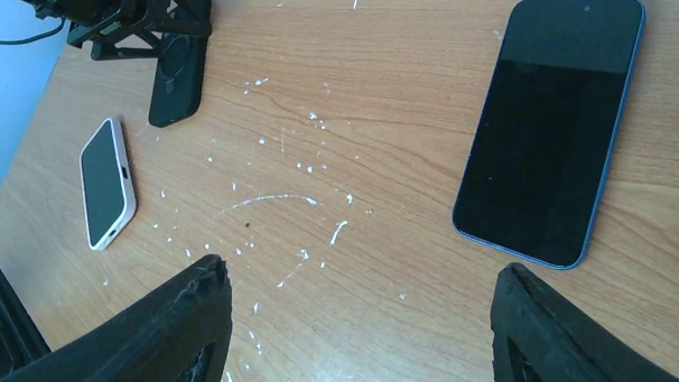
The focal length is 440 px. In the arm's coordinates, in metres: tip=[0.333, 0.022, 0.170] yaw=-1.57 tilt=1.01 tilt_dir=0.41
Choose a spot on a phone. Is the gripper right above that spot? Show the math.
Phone: at (539, 161)
Going straight down, the gripper lands at: (540, 296)
Error right in the image ≈ 0.012 m
Error up in the image ≈ 0.067 m
Image right, in the arm's axes = (cos(yaw), sin(yaw)) = (cos(-1.57), sin(-1.57)) = (0.001, -1.000)
Image up, in the arm's axes = (-sin(yaw), cos(yaw)) = (1.000, 0.001)
Move = error right * image right + error up * image up = 0.012 * (0.001, -1.000) + 0.067 * (1.000, 0.001) = (0.067, -0.012) m
Goal = tip + move = (0.333, 0.022) + (0.067, -0.012) = (0.400, 0.010) m
Length of the move = sqrt(0.067^2 + (-0.012)^2) = 0.068 m
Lined up (within 0.02 m)? 0.068 >= 0.02, so no
